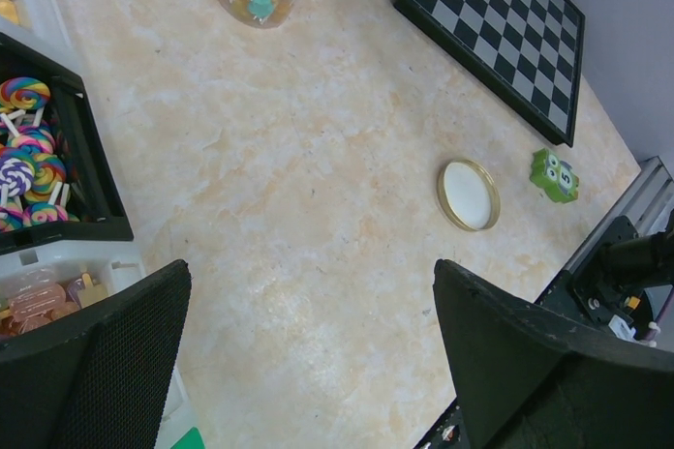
forward gap from the jaw tips along the gripper's axis to the jar near 258,4 (cm): 31.6
the jar near 258,4 sideways distance from gripper (cm; count right as positive): -5.0
